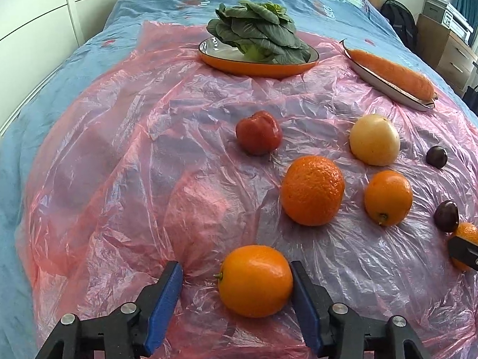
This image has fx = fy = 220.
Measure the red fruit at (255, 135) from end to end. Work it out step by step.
Actual span ≈ 3.2 cm
Opposite edges: (239, 144), (278, 124)
Span in pixels = √((278 - 239)² + (144 - 124)²) = 44 px
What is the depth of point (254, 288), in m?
0.093
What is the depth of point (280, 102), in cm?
18.2
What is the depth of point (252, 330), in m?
0.097
